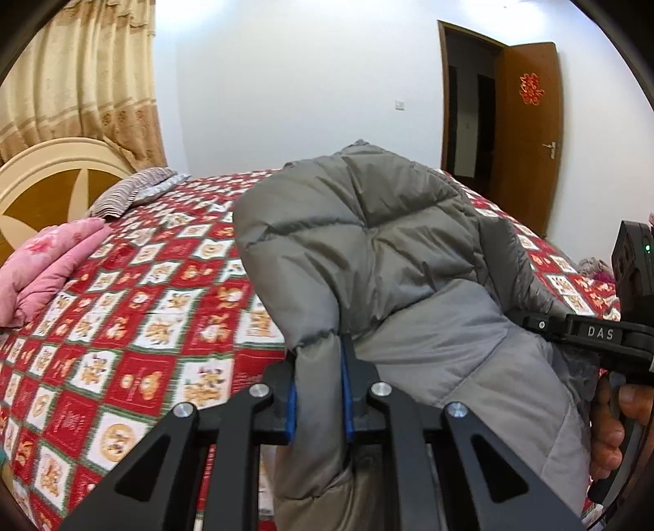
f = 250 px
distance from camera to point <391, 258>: 14.8 centimeters.
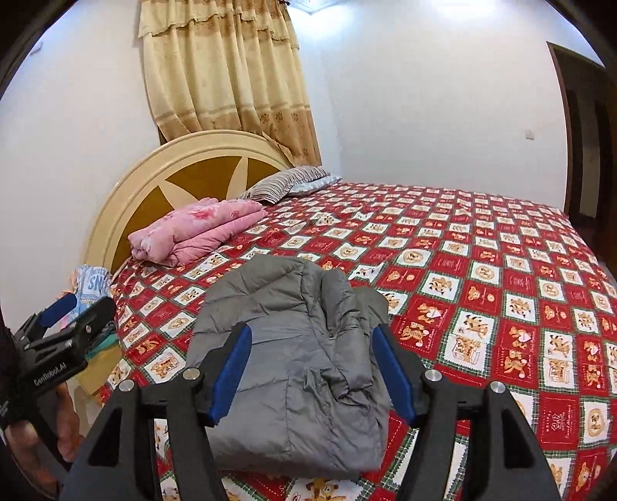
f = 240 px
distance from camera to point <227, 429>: 17.5 centimeters.
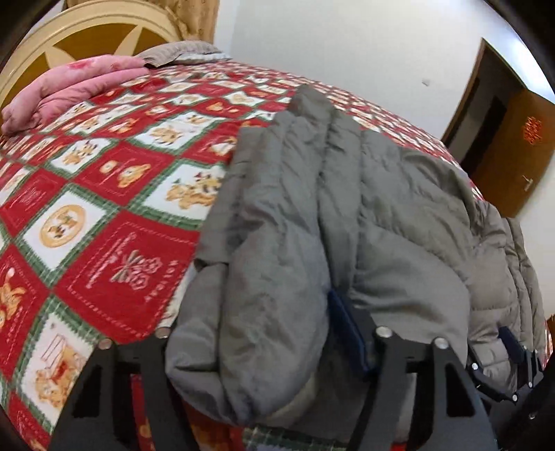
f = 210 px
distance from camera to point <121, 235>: 13.3 centimeters.
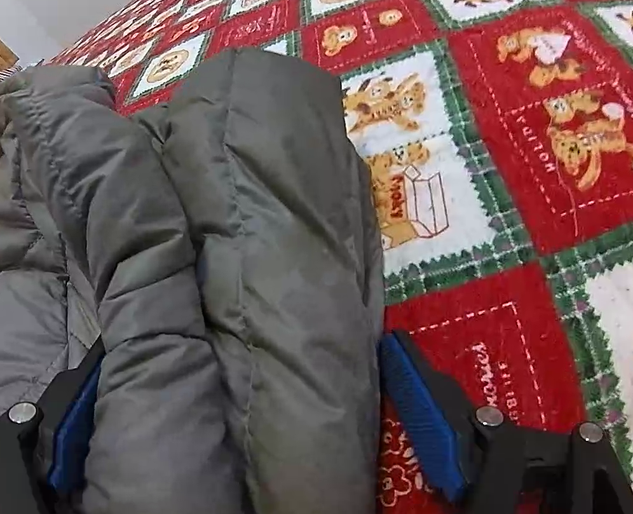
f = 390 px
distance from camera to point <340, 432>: 8.6 centimeters.
